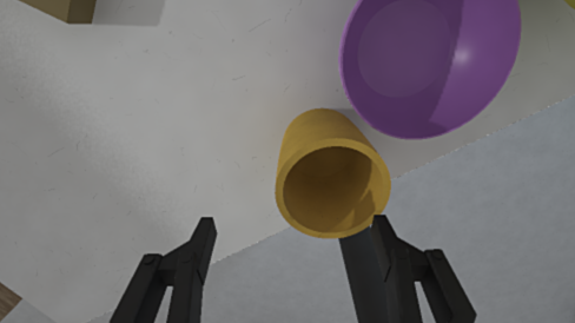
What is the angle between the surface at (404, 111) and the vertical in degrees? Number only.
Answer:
38
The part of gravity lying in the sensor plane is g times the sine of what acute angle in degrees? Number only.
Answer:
25
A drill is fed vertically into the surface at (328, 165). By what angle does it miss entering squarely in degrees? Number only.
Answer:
0
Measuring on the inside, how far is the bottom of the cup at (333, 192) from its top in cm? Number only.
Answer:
6.5
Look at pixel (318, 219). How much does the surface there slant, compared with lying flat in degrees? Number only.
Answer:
89
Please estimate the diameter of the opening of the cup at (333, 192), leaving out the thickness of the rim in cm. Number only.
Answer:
5.5
